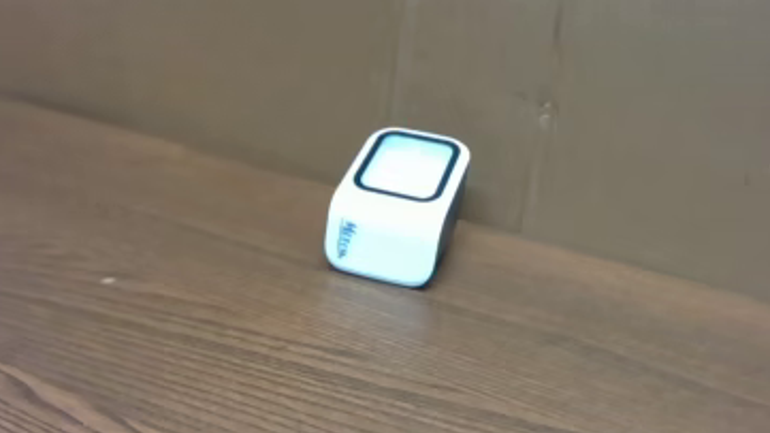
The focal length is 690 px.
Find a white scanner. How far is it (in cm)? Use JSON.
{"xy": [395, 207], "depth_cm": 52.3}
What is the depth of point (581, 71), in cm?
58.9
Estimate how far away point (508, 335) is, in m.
0.491
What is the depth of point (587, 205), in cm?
62.4
